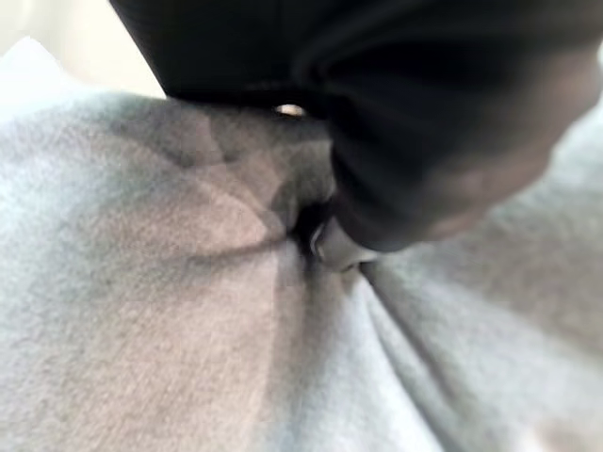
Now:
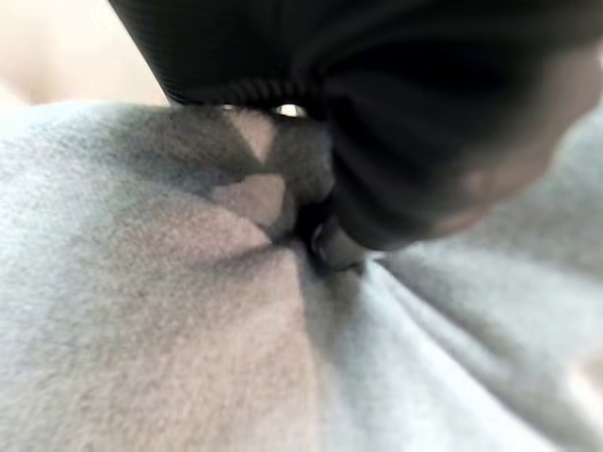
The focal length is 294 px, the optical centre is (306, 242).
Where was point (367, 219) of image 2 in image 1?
on the gripper
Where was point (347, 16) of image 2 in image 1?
on the gripper
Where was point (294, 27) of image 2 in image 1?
on the gripper
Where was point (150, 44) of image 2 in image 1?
on the gripper
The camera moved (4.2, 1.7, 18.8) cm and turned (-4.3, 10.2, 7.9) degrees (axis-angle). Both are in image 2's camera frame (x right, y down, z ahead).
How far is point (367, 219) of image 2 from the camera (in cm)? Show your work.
Same point in image 1: it moves with the camera, so can't triangulate
Depth ≈ 7.4 cm
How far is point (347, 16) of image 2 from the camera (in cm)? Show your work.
Same point in image 1: it moves with the camera, so can't triangulate
Depth ≈ 4.2 cm
